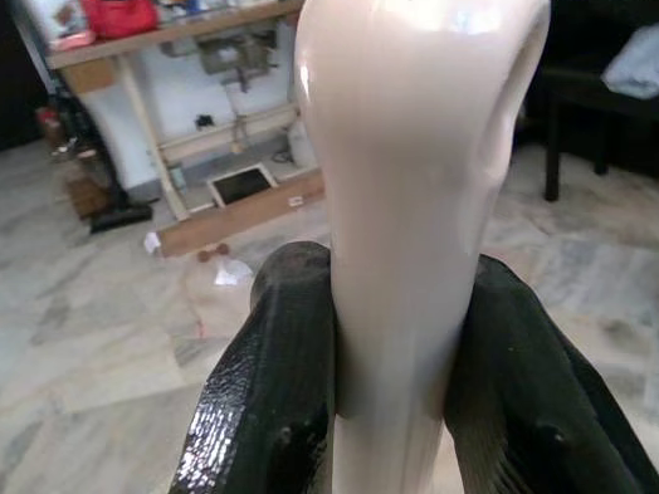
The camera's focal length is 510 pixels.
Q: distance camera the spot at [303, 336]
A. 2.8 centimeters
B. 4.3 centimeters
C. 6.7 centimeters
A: C
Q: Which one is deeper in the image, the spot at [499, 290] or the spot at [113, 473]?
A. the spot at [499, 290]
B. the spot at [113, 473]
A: B
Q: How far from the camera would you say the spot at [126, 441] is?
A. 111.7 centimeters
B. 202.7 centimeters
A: A
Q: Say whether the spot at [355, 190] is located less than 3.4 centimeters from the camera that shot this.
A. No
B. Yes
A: A
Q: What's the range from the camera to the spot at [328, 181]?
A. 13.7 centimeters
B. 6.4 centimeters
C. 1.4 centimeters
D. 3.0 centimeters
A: B
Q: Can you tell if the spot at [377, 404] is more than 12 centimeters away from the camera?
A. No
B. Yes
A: A
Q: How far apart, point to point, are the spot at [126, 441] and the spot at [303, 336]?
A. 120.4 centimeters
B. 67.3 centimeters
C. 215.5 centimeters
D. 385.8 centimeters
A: A
